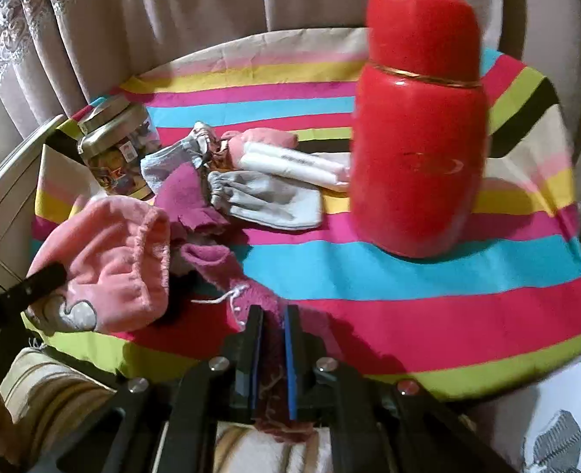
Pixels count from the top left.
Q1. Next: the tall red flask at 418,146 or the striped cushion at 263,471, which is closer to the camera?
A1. Going with the striped cushion.

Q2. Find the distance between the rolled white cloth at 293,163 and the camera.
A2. 29.3 cm from the camera.

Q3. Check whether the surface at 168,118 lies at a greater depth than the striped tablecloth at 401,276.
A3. Yep.

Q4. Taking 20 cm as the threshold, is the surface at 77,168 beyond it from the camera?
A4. Yep.

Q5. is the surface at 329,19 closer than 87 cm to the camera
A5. Yep.

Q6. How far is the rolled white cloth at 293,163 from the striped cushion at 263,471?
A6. Best guess: 28.6 cm.

